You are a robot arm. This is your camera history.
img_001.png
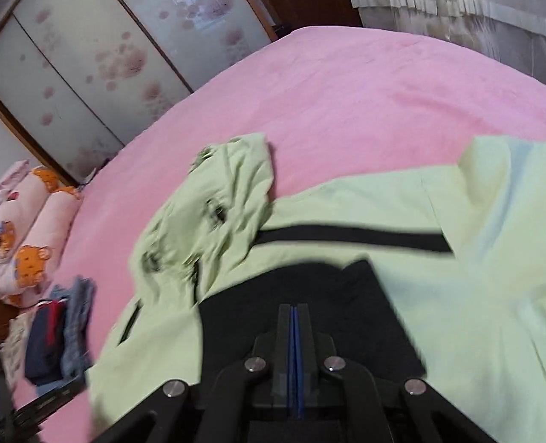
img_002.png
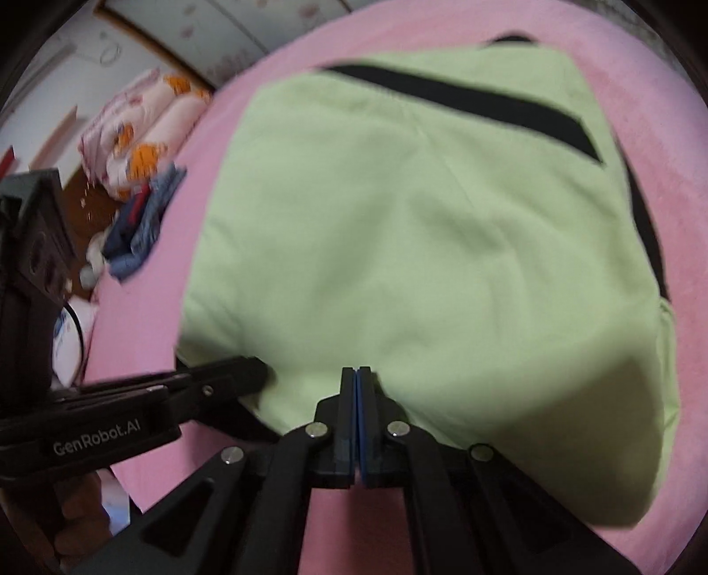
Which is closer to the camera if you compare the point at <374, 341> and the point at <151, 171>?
the point at <374, 341>
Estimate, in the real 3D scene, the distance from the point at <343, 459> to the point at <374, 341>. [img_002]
6.3 centimeters
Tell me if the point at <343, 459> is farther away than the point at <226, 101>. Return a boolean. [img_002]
false
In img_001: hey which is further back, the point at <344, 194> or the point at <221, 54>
the point at <221, 54>
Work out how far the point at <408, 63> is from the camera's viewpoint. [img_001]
38.9 centimeters
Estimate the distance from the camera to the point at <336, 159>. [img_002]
14.6 centimeters
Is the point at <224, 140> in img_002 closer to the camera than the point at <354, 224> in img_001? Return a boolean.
false
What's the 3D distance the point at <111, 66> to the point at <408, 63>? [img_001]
198.8 centimeters
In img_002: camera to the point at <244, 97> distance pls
62.7 centimeters
